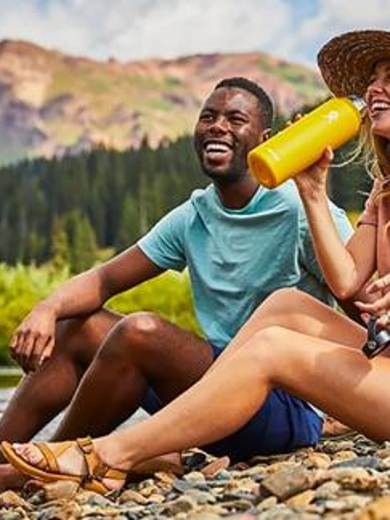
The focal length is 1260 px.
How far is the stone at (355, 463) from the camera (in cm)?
448.8
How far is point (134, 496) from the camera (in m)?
4.789
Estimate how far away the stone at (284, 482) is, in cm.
413.7
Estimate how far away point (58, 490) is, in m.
4.828
